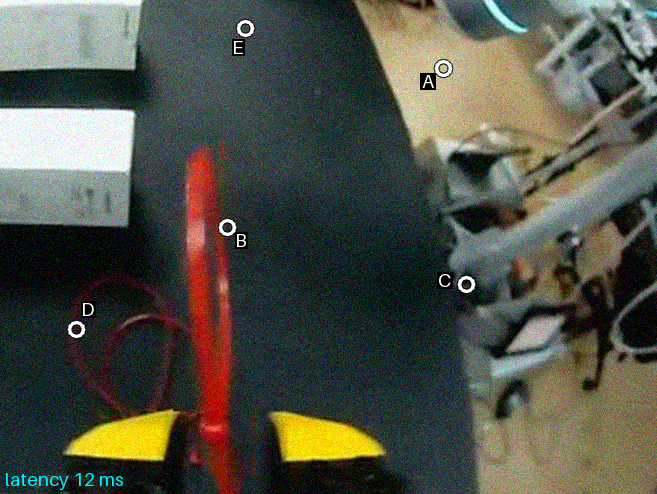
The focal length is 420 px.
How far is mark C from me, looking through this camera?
1300 mm

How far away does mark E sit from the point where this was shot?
557 mm

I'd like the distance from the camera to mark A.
2252 mm

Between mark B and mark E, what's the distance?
334 mm

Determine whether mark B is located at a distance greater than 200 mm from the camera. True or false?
true

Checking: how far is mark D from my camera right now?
320 mm

